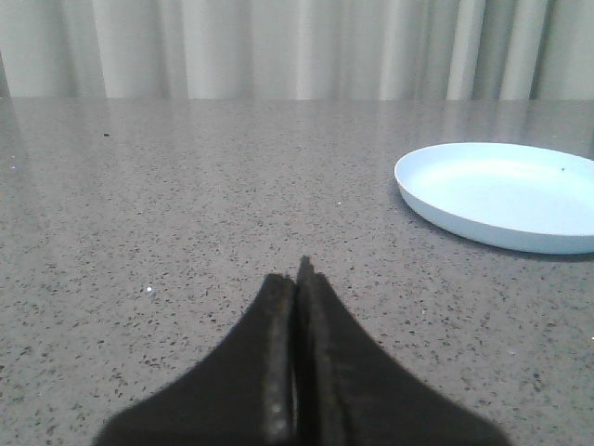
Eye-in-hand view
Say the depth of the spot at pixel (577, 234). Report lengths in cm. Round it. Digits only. 28
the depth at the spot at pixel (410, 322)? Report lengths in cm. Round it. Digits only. 23
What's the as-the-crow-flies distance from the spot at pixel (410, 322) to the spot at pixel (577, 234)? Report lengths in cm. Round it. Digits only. 13
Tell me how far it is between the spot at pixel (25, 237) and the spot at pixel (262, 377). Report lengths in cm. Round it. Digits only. 31
